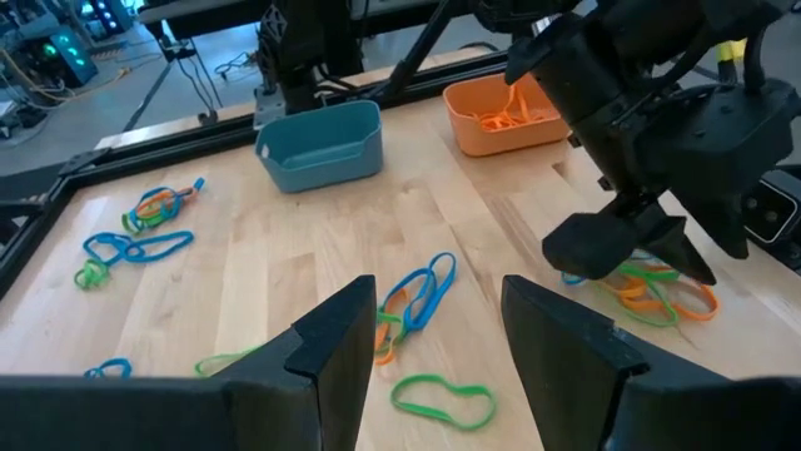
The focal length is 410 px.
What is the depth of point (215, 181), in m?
0.557
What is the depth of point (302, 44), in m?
0.542
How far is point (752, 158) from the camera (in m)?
0.206
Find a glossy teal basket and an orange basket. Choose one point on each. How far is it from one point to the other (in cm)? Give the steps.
Glossy teal basket: at (318, 148), depth ≈ 55.5 cm
Orange basket: at (505, 117), depth ≈ 52.6 cm
Offset in the image plane ≈ 25.1 cm
Depth offset = 55.5 - 52.6 = 2.9 cm
Total distance = √(offset in the image plane² + depth offset²) = √(25.1² + 2.9²) = 25.3 cm
